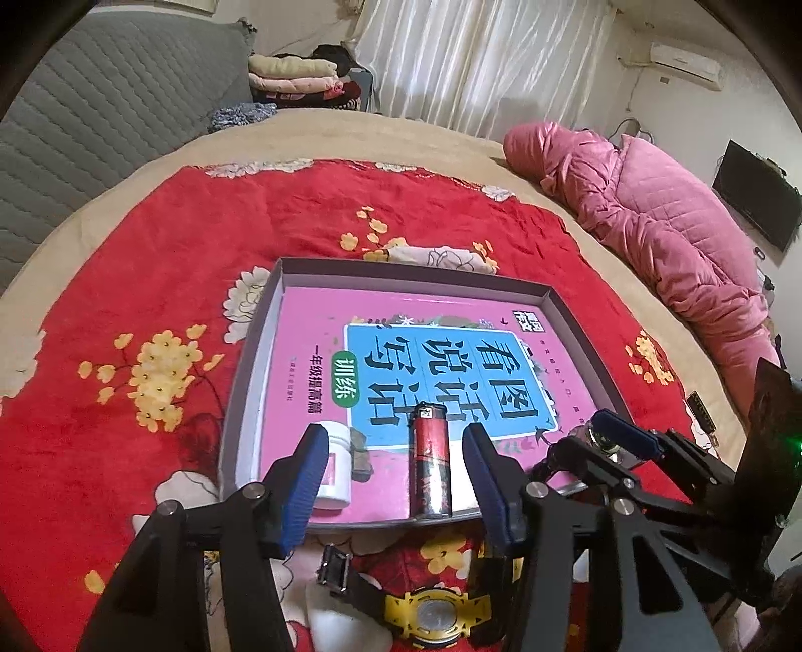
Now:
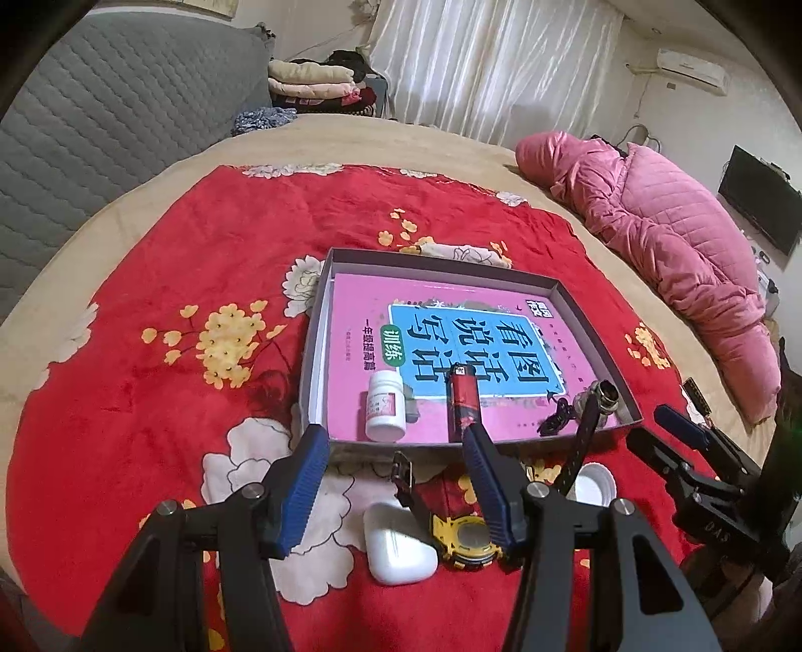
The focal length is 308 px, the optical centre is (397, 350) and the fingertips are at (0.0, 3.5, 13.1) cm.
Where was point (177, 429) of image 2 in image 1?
[107, 482]
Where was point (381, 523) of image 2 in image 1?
[324, 603]
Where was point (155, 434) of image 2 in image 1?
[87, 487]
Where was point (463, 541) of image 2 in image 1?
[423, 622]
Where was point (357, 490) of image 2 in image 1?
[298, 560]
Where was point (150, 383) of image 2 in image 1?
[83, 426]
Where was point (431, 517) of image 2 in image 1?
[383, 599]
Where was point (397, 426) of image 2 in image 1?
[337, 497]
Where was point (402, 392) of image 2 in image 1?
[347, 449]
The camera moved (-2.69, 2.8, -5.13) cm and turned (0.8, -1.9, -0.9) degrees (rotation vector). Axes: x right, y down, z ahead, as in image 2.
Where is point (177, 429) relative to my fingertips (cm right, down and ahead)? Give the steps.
Same point in image 1: (107, 482)
Lens distortion: too large to triangulate
Depth by eye ≈ 17.2 cm
Right of the camera ≈ -15.5 cm
Down from the camera ≈ 5.5 cm
Offset = (right, down, depth) - fingertips = (-15.5, 5.5, 17.2) - (0.0, 3.5, 13.1) = (-15.5, 2.0, 4.1) cm
Between the fingers? no
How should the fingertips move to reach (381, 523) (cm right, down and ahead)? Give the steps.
Same point in image 1: (324, 603)
Lens distortion: too large to triangulate
Depth by eye ≈ 16.9 cm
Right of the camera ≈ -1.0 cm
Down from the camera ≈ 10.7 cm
Offset = (right, down, depth) - fingertips = (-1.0, 10.7, 16.9) - (0.0, 3.5, 13.1) = (-1.0, 7.2, 3.8) cm
Between the fingers? no
